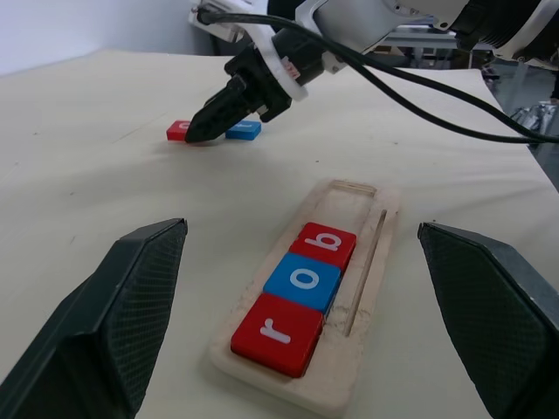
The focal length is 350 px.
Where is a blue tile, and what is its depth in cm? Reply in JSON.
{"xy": [301, 279], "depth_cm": 17.8}
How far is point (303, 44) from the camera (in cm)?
26.0
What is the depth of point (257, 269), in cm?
21.5
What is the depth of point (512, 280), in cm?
6.6
